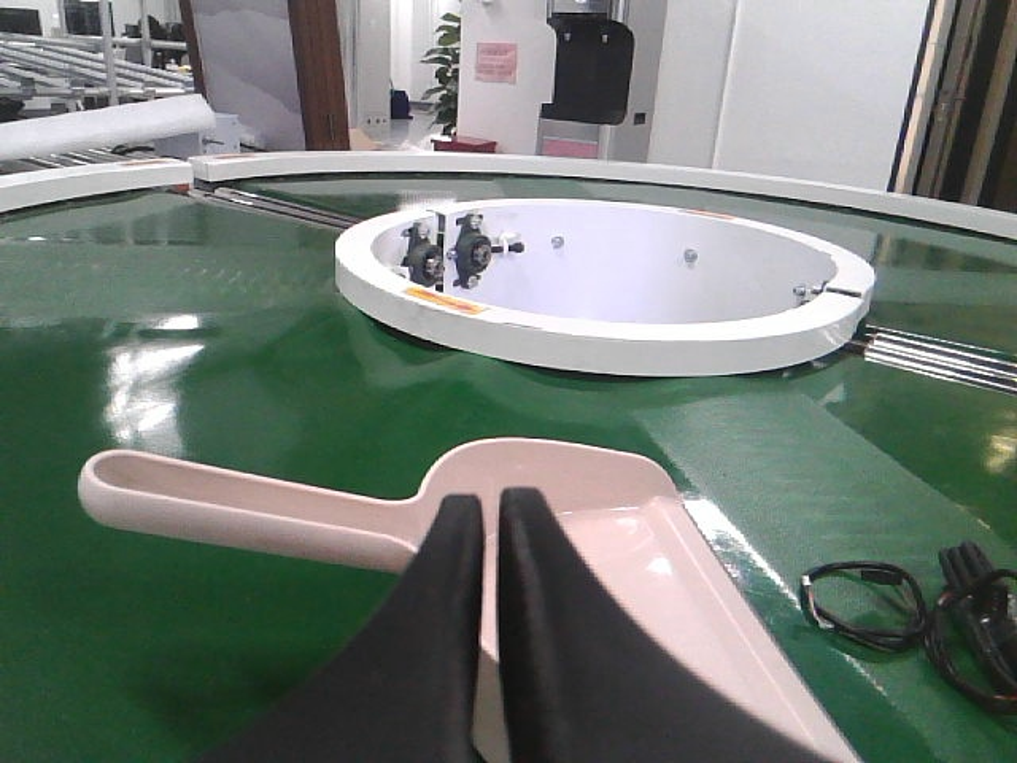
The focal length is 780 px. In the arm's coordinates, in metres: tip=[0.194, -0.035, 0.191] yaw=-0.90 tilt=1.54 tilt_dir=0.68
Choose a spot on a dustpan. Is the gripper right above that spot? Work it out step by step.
Dustpan: at (612, 506)
Where the gripper would land: (486, 662)
Error right in the picture ≈ 0.077 m
Error up in the picture ≈ 0.271 m
Picture right, in the arm's axes = (cos(yaw), sin(yaw)) = (cos(-0.90), sin(-0.90)) = (0.622, -0.783)
Picture up, in the arm's axes = (-sin(yaw), cos(yaw)) = (0.783, 0.622)
Move = error right * picture right + error up * picture up = 0.077 * (0.622, -0.783) + 0.271 * (0.783, 0.622) = (0.260, 0.108) m
Goal = tip + move = (0.194, -0.035) + (0.260, 0.108) = (0.454, 0.073) m
Distance to move = sqrt(0.260^2 + 0.108^2) = 0.282 m
Lined up (within 0.02 m)? 0.282 >= 0.02, so no
